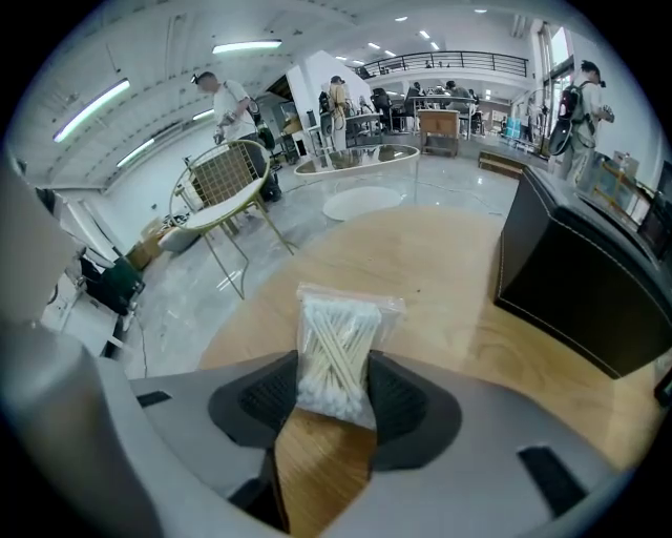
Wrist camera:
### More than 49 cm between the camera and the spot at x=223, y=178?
yes

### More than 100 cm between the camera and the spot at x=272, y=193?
yes

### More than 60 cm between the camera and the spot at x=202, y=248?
yes

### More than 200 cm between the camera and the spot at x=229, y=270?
no

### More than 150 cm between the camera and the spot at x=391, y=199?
no

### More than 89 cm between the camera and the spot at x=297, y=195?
yes

